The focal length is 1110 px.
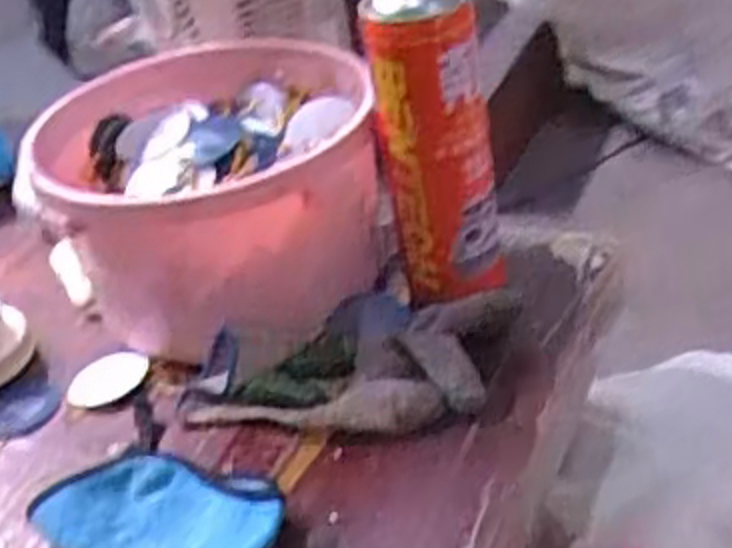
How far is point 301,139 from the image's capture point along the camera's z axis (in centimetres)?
75.4

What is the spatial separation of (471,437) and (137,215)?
0.745ft

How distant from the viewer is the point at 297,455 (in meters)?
0.646

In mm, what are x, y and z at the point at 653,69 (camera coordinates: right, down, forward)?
(505, -361, 1933)

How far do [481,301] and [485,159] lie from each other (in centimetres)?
8.8

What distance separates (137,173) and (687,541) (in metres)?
0.438

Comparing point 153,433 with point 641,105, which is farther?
point 641,105

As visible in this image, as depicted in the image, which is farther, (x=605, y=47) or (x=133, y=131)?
(x=605, y=47)

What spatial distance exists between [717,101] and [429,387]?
56.47 inches

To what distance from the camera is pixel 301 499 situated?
0.608 metres

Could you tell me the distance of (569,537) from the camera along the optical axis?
0.759m

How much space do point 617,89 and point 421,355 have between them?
4.695ft

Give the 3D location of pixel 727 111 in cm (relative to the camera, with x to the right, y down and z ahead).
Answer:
(63.0, -28.5, 191.0)

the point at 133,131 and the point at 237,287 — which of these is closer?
the point at 237,287

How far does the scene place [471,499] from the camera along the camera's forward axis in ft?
1.942

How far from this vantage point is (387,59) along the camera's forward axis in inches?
25.05

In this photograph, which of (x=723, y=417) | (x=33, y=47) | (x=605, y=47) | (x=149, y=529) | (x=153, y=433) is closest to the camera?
(x=149, y=529)

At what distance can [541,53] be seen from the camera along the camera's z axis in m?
1.982

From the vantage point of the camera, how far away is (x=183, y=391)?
684 millimetres

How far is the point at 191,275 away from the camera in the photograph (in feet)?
2.225

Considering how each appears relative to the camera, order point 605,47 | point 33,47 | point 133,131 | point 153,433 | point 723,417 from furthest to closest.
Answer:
point 33,47, point 605,47, point 723,417, point 133,131, point 153,433

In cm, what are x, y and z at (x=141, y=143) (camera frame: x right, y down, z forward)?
(-15.5, -9.0, 78.0)

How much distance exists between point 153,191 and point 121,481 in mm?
208
